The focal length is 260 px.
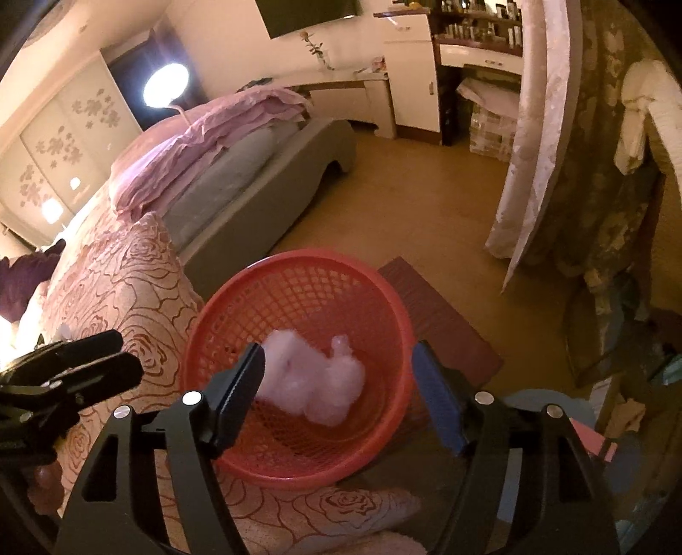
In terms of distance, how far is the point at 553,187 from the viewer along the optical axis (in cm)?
36.4

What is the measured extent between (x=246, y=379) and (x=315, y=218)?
1.07 meters

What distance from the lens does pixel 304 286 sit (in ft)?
0.88

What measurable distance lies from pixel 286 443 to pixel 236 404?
206mm

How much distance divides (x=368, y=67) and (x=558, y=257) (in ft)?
4.64

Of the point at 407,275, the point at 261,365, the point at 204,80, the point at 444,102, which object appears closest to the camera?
the point at 261,365

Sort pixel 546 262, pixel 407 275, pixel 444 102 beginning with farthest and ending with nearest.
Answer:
pixel 444 102 > pixel 546 262 > pixel 407 275

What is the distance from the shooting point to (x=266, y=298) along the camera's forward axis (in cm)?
27.0

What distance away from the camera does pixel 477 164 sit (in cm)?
111.2

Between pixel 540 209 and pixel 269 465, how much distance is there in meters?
0.60

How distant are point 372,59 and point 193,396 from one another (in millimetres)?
2016

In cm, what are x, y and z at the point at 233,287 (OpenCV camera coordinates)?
(-10.9, 1.0, 25.0)

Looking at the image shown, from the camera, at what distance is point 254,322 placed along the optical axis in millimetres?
274

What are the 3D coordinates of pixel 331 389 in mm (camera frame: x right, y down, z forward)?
(-11, 132, 290)

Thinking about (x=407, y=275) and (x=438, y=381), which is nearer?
(x=438, y=381)

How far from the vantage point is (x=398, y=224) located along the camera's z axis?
99.5 cm

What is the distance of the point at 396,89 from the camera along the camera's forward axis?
3.695 feet

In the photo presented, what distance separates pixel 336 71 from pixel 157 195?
152.4 centimetres

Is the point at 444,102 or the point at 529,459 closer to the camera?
the point at 529,459

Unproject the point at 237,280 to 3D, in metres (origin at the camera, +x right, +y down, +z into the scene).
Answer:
(-0.103, 0.002, 0.250)

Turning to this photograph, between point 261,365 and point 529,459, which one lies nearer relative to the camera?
point 529,459

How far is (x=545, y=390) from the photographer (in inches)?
12.93

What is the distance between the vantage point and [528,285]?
698 millimetres
